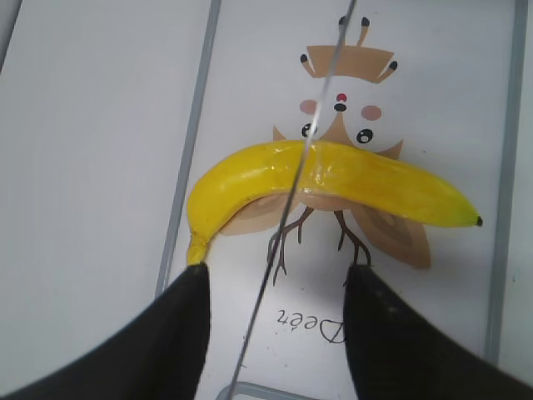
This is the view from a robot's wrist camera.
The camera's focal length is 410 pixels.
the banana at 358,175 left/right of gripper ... Right.
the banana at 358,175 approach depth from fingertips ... 128 millimeters.
